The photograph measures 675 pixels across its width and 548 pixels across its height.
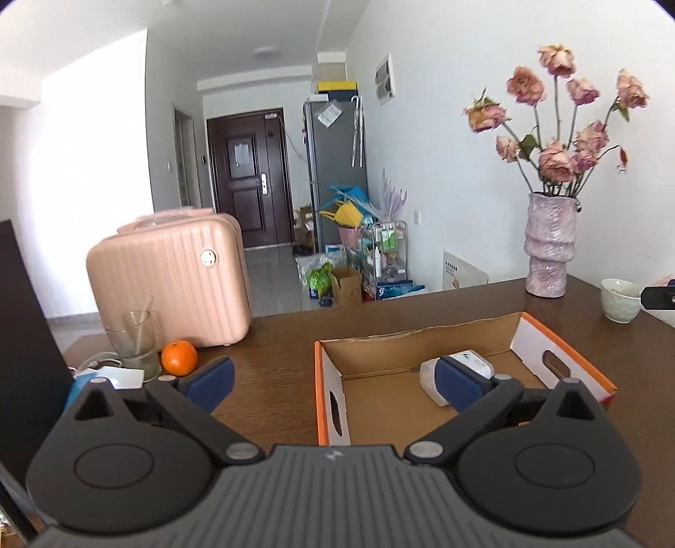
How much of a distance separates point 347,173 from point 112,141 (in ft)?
7.63

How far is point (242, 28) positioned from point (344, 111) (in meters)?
1.45

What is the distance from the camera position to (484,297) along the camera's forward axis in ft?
2.22

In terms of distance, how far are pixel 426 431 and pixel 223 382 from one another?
0.967 feet

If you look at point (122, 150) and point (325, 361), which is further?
point (122, 150)

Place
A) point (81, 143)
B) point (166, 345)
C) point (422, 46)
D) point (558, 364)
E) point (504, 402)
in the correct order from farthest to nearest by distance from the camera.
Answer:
1. point (81, 143)
2. point (422, 46)
3. point (166, 345)
4. point (558, 364)
5. point (504, 402)

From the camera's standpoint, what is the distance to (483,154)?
1.16 meters

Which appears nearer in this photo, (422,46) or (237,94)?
(422,46)

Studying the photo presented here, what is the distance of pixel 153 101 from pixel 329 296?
250.8 centimetres

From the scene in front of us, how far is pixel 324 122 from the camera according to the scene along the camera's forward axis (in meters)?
2.84

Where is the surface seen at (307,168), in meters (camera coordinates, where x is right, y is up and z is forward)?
(-0.432, 1.740, 4.597)

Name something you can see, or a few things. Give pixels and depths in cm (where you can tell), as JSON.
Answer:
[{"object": "orange", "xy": [179, 357], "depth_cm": 46.4}, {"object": "box", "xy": [422, 405], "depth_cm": 37.9}, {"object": "pink case", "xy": [169, 278], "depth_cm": 49.0}, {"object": "packet", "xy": [476, 362]}, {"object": "glass", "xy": [133, 344]}]

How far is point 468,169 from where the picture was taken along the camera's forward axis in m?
1.31

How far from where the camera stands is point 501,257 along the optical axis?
1.17 metres

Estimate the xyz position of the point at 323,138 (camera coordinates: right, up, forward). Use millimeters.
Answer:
(-121, 1418, 2897)

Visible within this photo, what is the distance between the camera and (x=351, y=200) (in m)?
2.64

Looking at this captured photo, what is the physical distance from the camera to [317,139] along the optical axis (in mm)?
2895

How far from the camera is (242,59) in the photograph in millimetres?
3168
